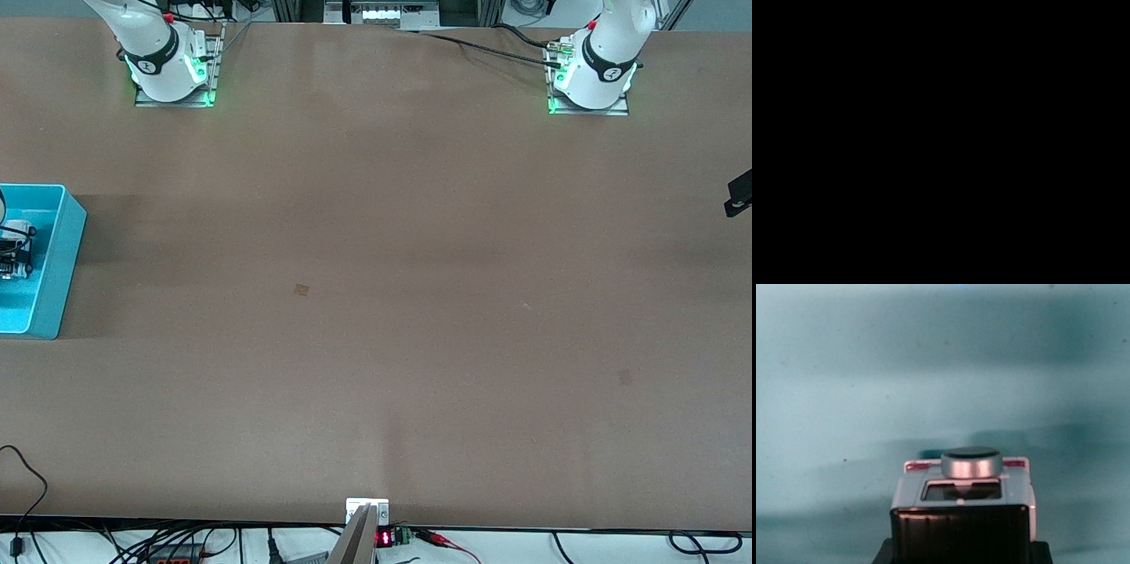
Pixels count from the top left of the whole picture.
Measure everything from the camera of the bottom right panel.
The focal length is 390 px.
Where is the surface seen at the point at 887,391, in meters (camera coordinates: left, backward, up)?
(0.022, -0.161, 0.013)

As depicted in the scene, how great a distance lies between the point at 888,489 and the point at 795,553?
0.058 meters

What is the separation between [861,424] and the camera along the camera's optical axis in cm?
16.7

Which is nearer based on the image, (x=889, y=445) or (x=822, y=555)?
(x=889, y=445)

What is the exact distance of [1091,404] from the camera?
0.157 m

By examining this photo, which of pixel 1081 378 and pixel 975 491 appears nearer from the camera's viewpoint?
pixel 975 491

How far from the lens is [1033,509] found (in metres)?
0.125

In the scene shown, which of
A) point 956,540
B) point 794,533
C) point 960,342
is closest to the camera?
point 956,540

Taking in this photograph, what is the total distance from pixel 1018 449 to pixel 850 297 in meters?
0.090

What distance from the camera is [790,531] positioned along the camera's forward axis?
18.9cm

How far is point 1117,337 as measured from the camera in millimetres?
146

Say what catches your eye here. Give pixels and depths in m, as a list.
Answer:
- white jeep toy (962, 525): 0.121 m

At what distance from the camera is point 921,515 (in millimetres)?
122

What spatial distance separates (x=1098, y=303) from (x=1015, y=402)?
50 millimetres

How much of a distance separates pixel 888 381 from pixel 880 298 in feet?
0.105

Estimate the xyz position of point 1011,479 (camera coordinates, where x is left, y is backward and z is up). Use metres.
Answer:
(-0.024, -0.133, -0.019)

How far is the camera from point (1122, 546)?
184 mm

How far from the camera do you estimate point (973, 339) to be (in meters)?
0.150
